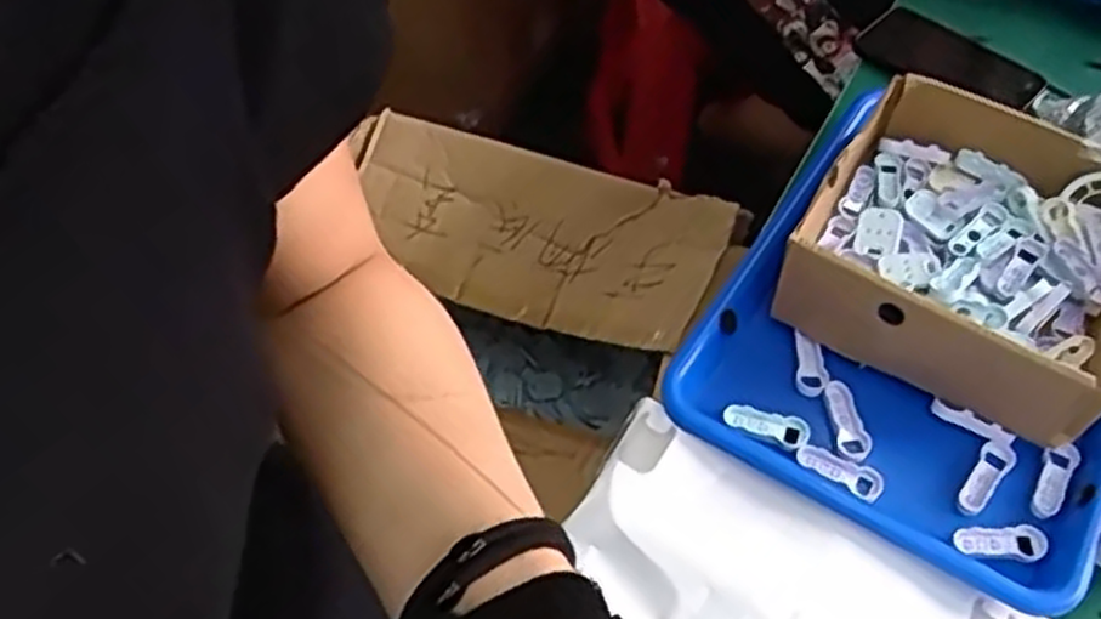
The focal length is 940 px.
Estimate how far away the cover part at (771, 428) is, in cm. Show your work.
Endpoints: (725, 407), (808, 442)
Real size ≈ 5.4 cm
Size in the image = √((808 - 725)² + (442 - 407)²) = 90 px
Depth = focal length · real size / size in the image = 940 · 5.4 / 90 = 56.4 cm
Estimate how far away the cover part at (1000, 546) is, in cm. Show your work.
Endpoints: (952, 543), (1049, 543)
Real size ≈ 5.3 cm
Size in the image = 1049 - 952 = 97 px
Depth = focal length · real size / size in the image = 940 · 5.3 / 97 = 51.4 cm
